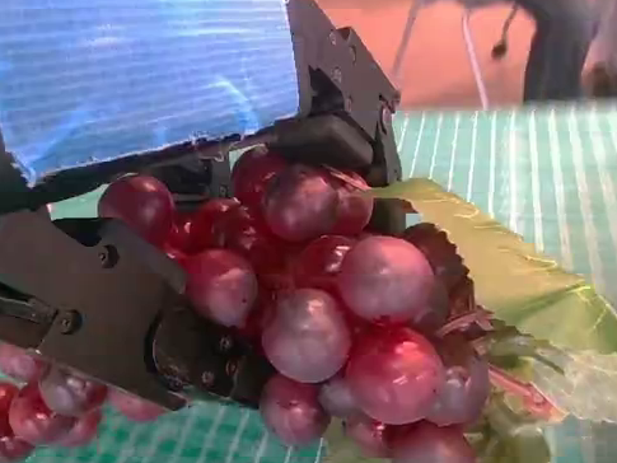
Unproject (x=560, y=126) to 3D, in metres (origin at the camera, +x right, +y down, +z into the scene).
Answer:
(0.135, -0.056, 0.270)

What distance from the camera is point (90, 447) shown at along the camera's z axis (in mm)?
175

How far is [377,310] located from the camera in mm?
90

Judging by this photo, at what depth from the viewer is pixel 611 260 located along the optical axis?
19.6 centimetres

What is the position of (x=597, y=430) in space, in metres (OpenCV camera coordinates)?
(0.086, 0.059, 0.148)

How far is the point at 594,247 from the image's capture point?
7.98 inches

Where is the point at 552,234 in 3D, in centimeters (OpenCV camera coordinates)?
(10.3, 0.1, 21.2)

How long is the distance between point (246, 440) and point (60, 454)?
0.227 ft

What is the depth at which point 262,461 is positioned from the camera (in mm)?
161

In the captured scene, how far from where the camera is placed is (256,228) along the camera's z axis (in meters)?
0.110

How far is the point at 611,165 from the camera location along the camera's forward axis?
0.237 meters

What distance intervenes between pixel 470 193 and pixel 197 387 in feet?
0.612

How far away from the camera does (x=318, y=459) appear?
0.514 feet

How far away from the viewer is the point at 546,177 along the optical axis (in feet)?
0.788
